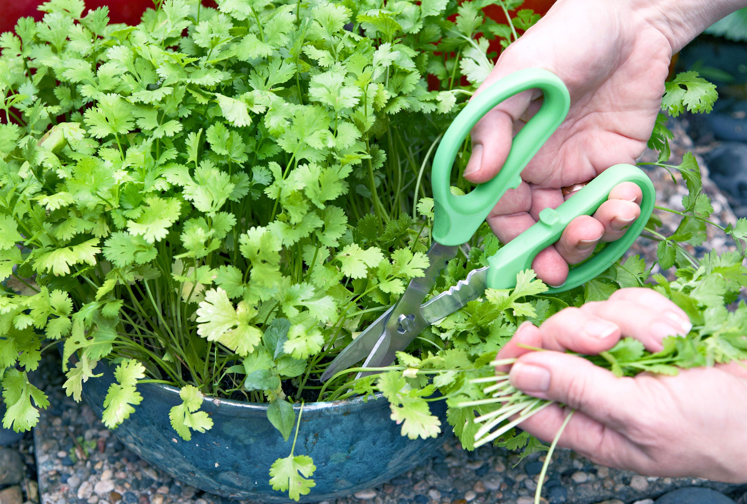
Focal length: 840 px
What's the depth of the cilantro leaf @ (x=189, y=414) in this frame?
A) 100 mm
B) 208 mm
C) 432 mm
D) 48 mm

C

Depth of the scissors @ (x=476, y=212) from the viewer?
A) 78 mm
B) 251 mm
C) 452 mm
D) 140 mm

C

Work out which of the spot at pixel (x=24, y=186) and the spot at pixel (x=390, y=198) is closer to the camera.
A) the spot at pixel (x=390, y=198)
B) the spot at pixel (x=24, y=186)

B

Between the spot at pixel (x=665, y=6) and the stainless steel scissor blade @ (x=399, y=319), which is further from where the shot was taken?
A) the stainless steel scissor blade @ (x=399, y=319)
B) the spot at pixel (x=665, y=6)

B

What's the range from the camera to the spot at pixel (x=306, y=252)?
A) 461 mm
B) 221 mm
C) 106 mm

A

